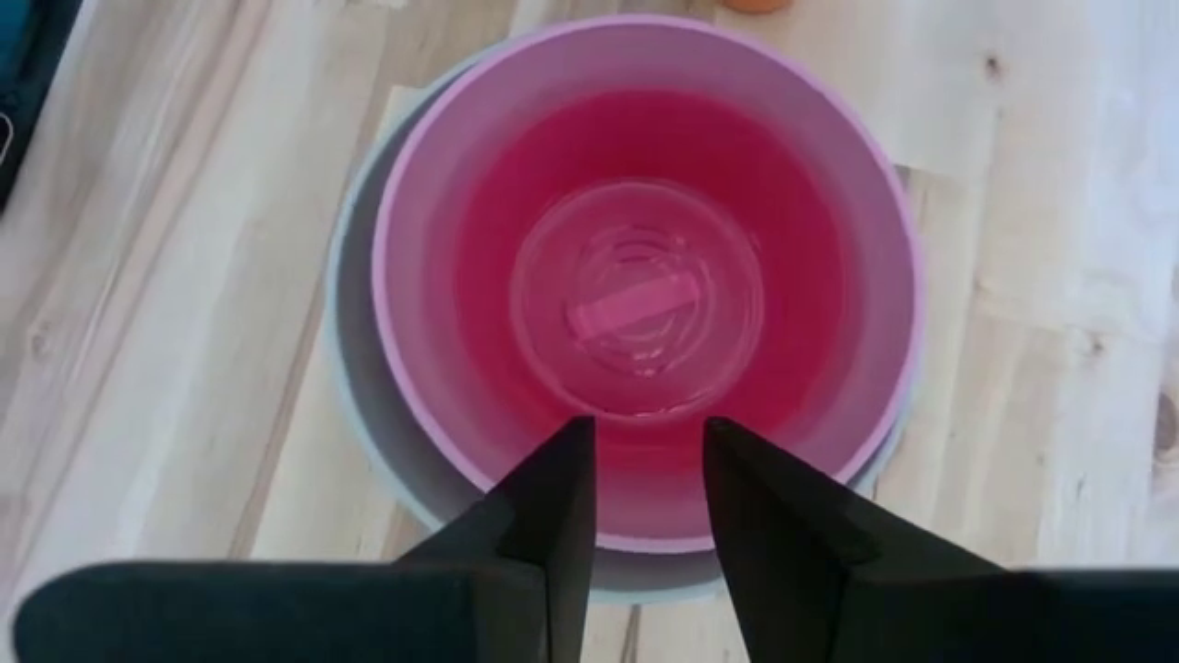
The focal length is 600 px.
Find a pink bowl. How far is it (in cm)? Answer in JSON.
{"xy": [645, 251], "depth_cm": 22.6}
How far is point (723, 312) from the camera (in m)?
0.222
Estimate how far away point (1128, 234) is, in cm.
26.2
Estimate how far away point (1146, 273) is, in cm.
26.0
